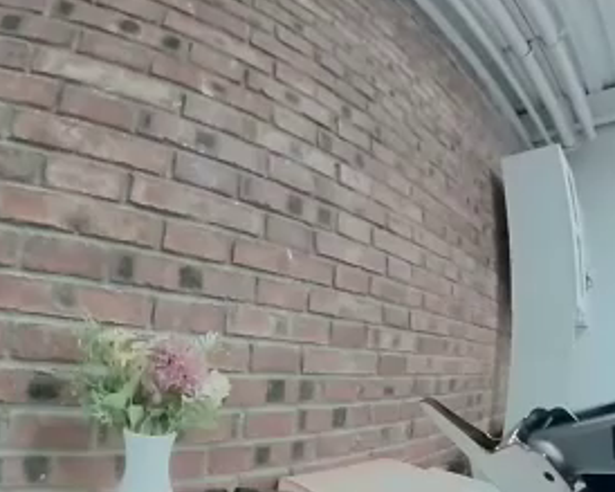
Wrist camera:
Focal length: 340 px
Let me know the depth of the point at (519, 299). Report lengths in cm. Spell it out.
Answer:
one hundred thirty-three centimetres
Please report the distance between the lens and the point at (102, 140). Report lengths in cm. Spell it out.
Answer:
forty-six centimetres
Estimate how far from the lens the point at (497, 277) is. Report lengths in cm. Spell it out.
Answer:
one hundred forty-six centimetres
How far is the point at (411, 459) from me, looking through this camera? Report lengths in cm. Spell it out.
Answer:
eighty-five centimetres
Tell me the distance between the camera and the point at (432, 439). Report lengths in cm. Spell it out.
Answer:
ninety-three centimetres
